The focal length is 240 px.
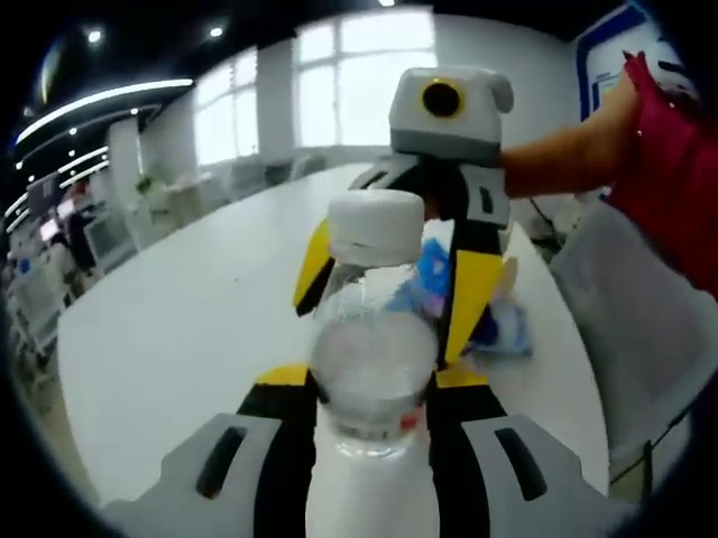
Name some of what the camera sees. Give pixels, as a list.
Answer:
- red sleeve (671, 168)

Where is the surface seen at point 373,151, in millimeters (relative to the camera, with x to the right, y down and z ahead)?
(56, -1247, 2467)

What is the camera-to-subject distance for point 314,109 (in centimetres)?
239.5

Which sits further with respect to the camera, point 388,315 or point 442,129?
point 442,129

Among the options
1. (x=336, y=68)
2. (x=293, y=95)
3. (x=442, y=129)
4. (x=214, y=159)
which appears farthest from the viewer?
(x=214, y=159)

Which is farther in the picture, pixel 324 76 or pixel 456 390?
pixel 324 76

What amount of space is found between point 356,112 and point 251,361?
273.5 centimetres

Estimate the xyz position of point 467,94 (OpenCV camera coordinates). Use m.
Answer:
(0.058, -0.098, 0.104)

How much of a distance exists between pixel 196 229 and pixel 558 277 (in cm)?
108.7

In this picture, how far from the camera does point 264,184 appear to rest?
2.421 metres

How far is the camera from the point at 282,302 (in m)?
0.355

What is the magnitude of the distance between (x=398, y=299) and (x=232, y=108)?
159.25 inches

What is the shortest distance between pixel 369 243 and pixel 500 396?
0.241m

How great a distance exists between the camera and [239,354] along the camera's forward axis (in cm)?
25.6

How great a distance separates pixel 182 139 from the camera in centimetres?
311.0

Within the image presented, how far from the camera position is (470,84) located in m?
0.101

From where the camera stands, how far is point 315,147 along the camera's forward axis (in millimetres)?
2628

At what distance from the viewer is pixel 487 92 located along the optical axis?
0.102m
